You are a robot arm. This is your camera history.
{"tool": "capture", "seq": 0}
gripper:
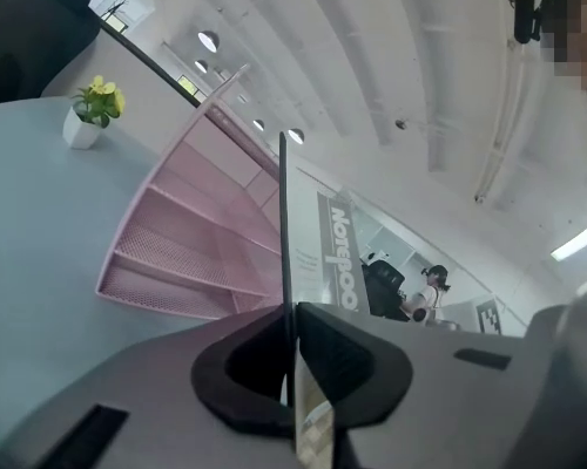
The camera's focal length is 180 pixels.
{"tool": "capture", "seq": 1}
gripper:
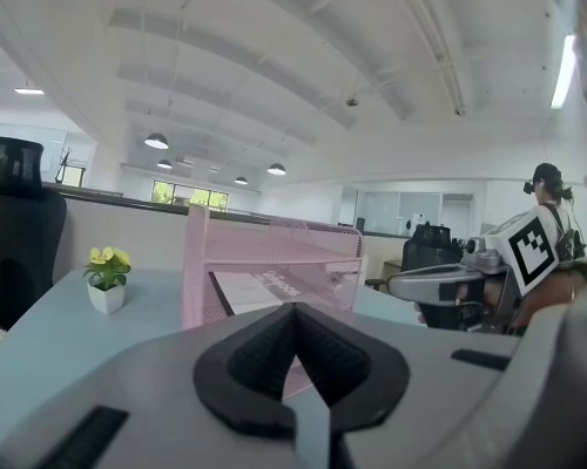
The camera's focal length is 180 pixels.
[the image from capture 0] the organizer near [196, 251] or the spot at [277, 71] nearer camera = the organizer near [196, 251]
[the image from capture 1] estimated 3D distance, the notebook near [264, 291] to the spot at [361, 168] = 4.01 m
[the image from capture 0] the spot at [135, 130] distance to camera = 0.42 m
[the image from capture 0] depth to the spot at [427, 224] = 2.86 m
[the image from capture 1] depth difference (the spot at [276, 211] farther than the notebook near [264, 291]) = 5.20 m
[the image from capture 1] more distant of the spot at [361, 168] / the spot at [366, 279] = the spot at [361, 168]
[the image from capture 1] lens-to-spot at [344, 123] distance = 3.47 m
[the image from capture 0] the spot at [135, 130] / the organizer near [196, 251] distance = 0.60 m
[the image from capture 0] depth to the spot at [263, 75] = 3.60 m
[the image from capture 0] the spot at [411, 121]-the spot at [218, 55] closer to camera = the spot at [411, 121]
